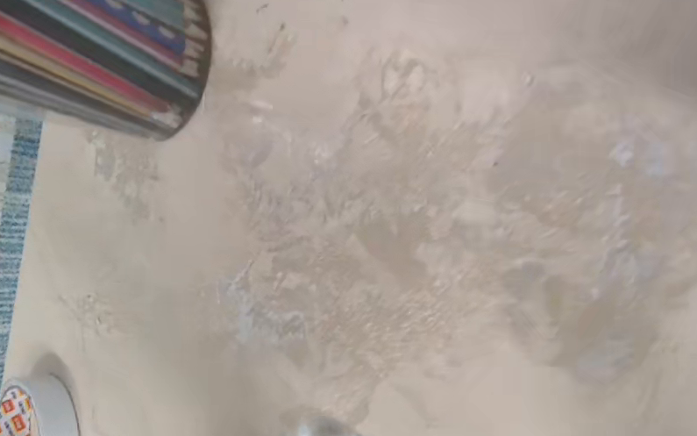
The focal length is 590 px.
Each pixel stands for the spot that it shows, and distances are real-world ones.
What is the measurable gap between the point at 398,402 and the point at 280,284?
7.9cm

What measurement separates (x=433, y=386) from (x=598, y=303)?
6.7 cm

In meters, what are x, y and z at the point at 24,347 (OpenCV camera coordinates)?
(-0.256, 0.097, 0.449)

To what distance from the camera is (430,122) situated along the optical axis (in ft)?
0.765

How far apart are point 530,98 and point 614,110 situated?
0.027 m

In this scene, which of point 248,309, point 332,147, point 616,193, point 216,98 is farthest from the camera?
point 216,98

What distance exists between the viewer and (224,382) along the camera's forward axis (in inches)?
11.81

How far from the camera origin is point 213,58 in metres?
0.316

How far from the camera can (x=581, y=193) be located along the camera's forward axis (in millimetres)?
197

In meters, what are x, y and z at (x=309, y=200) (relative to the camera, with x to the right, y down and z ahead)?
(-0.019, -0.006, 0.269)

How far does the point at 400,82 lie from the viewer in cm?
24.2

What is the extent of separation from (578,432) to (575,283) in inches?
1.77

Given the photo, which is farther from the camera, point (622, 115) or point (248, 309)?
point (248, 309)

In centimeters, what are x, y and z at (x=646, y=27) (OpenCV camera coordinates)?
(8.9, -5.3, 18.9)

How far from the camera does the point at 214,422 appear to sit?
0.304 m

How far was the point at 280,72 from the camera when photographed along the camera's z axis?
28.5 centimetres

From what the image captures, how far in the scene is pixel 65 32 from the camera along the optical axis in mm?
264

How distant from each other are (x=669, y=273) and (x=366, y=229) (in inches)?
4.41

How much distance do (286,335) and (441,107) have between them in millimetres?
119

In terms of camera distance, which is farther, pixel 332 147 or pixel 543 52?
pixel 332 147

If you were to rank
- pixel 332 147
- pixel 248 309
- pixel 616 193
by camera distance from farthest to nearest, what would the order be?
pixel 248 309 > pixel 332 147 > pixel 616 193

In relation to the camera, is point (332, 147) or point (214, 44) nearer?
point (332, 147)

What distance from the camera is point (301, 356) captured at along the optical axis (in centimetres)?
26.8
